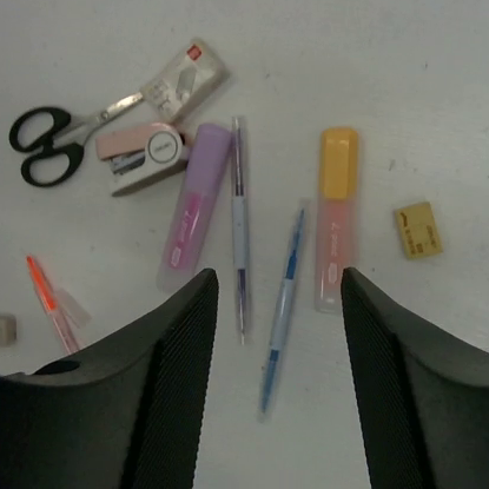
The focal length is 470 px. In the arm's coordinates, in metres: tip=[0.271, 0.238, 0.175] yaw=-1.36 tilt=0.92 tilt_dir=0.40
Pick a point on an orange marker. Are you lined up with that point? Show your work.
Orange marker: pixel (334, 219)
Where the gripper would land if it went straight down: (335, 246)
Offset right in the picture ≈ -0.001 m
Offset up in the picture ≈ 0.016 m
Picture right, in the arm's axes = (cos(yaw), sin(yaw)) = (cos(-1.36), sin(-1.36)) = (0.209, -0.978)
Picture up, in the arm's axes = (-sin(yaw), cos(yaw)) = (0.978, 0.209)
Move = offset right * picture right + offset up * picture up = -0.001 * (0.209, -0.978) + 0.016 * (0.978, 0.209) = (0.015, 0.004) m
Target = tip + move = (0.271, 0.238) + (0.015, 0.004) = (0.286, 0.242) m
Distance to move = sqrt(0.015^2 + 0.004^2) = 0.016 m
Lined up (within 0.02 m)? 0.016 < 0.02, so yes
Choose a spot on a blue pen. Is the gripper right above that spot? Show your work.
Blue pen: pixel (285, 301)
Where the gripper would land if it went straight down: (335, 246)
Offset right in the picture ≈ -0.034 m
Offset up in the picture ≈ -0.038 m
Picture right, in the arm's axes = (cos(yaw), sin(yaw)) = (cos(-1.36), sin(-1.36)) = (0.209, -0.978)
Picture up, in the arm's axes = (-sin(yaw), cos(yaw)) = (0.978, 0.209)
Move = offset right * picture right + offset up * picture up = -0.034 * (0.209, -0.978) + (-0.038) * (0.978, 0.209) = (-0.044, 0.025) m
Target = tip + move = (0.271, 0.238) + (-0.044, 0.025) = (0.227, 0.263) m
Distance to move = sqrt((-0.044)^2 + 0.025^2) = 0.051 m
Lined up (within 0.02 m)? 0.051 >= 0.02, so no
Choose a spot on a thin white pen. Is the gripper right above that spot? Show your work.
Thin white pen: pixel (240, 224)
Where the gripper would land if it went straight down: (335, 246)
Offset right in the picture ≈ -0.063 m
Offset up in the picture ≈ 0.012 m
Picture right, in the arm's axes = (cos(yaw), sin(yaw)) = (cos(-1.36), sin(-1.36)) = (0.209, -0.978)
Picture up, in the arm's axes = (-sin(yaw), cos(yaw)) = (0.978, 0.209)
Move = offset right * picture right + offset up * picture up = -0.063 * (0.209, -0.978) + 0.012 * (0.978, 0.209) = (-0.001, 0.064) m
Target = tip + move = (0.271, 0.238) + (-0.001, 0.064) = (0.270, 0.302) m
Distance to move = sqrt((-0.001)^2 + 0.064^2) = 0.064 m
Lined up (within 0.02 m)? 0.064 >= 0.02, so no
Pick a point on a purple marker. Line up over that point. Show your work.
Purple marker: pixel (195, 200)
Where the gripper would land if it went straight down: (335, 246)
Offset right in the picture ≈ -0.091 m
Offset up in the picture ≈ 0.029 m
Picture right, in the arm's axes = (cos(yaw), sin(yaw)) = (cos(-1.36), sin(-1.36)) = (0.209, -0.978)
Picture up, in the arm's axes = (-sin(yaw), cos(yaw)) = (0.978, 0.209)
Move = offset right * picture right + offset up * picture up = -0.091 * (0.209, -0.978) + 0.029 * (0.978, 0.209) = (0.009, 0.095) m
Target = tip + move = (0.271, 0.238) + (0.009, 0.095) = (0.280, 0.333) m
Distance to move = sqrt(0.009^2 + 0.095^2) = 0.095 m
Lined up before moving (within 0.02 m)? 0.095 >= 0.02, so no
